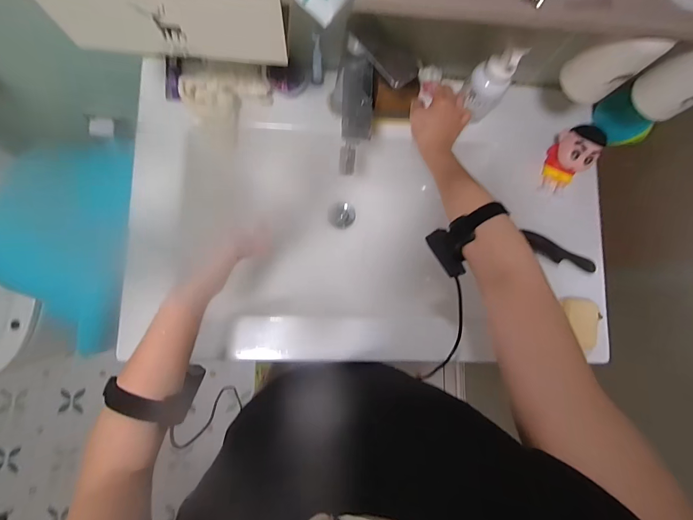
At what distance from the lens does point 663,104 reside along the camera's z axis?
0.447 metres

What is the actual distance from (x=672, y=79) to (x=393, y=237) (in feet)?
1.494

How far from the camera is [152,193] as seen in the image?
567 millimetres

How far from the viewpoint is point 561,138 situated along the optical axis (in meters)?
0.580

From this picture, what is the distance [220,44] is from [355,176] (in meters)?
0.355

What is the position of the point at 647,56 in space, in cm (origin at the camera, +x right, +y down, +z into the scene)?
(34.2, -23.0, 39.1)

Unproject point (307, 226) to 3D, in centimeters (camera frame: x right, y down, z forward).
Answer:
(-8.0, -6.9, 70.7)

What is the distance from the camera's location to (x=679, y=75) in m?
0.427

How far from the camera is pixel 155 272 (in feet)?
1.867

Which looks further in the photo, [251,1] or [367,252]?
[367,252]

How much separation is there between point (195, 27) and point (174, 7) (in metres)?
0.024

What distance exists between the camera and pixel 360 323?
0.726m

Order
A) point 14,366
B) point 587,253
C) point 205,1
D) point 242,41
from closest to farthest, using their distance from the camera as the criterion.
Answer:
1. point 205,1
2. point 242,41
3. point 587,253
4. point 14,366

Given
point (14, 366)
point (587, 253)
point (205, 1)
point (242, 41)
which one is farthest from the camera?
point (14, 366)

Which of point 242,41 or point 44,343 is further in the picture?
point 44,343

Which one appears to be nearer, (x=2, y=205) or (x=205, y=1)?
(x=205, y=1)

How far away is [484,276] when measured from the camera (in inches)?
15.40

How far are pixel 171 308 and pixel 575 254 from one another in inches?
25.42

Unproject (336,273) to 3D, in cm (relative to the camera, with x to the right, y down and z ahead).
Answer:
(-2.1, 2.9, 72.8)

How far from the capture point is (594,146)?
0.544 m

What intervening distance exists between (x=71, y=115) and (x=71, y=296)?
439mm

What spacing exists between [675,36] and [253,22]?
0.452m

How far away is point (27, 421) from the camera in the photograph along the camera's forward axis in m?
1.213
